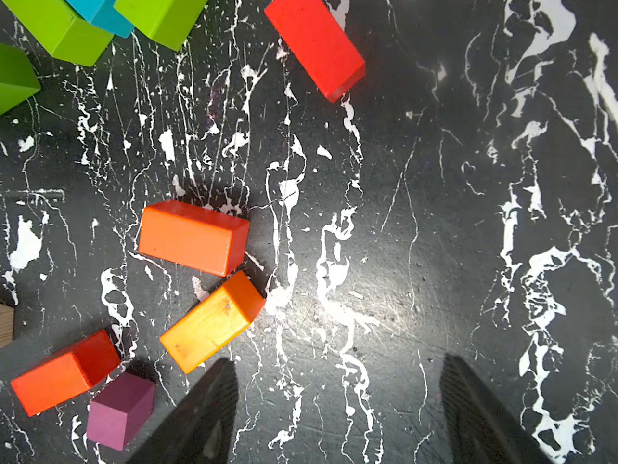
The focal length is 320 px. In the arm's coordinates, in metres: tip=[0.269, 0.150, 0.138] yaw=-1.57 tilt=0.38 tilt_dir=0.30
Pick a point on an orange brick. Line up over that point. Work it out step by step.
Orange brick: pixel (212, 323)
Spot straight below the gripper: (367, 248)
Error right in the picture ≈ -0.098 m
Error up in the picture ≈ -0.042 m
Picture right, in the arm's axes = (cos(yaw), sin(yaw)) = (cos(-1.57), sin(-1.57)) = (0.001, -1.000)
Picture up, in the arm's axes = (-sin(yaw), cos(yaw)) = (1.000, 0.001)
Move = error right × picture right + error up × picture up = -0.098 × (0.001, -1.000) + (-0.042) × (1.000, 0.001) = (-0.042, 0.098) m
Target = tip + move = (0.269, 0.150) + (-0.042, 0.098) = (0.227, 0.248) m
Distance to move = √((-0.042)² + 0.098²) = 0.107 m
Lined up before the move (within 0.02 m)? 0.107 ≥ 0.02, so no
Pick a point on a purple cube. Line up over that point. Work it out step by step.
Purple cube: pixel (120, 410)
Spot straight below the gripper: (367, 248)
Error right in the picture ≈ -0.169 m
Error up in the picture ≈ -0.108 m
Picture right, in the arm's axes = (cos(yaw), sin(yaw)) = (cos(-1.57), sin(-1.57)) = (0.001, -1.000)
Picture up, in the arm's axes = (-sin(yaw), cos(yaw)) = (1.000, 0.001)
Move = error right × picture right + error up × picture up = -0.169 × (0.001, -1.000) + (-0.108) × (1.000, 0.001) = (-0.108, 0.169) m
Target = tip + move = (0.269, 0.150) + (-0.108, 0.169) = (0.161, 0.319) m
Distance to move = √((-0.108)² + 0.169²) = 0.201 m
Lined up before the move (within 0.02 m)? 0.201 ≥ 0.02, so no
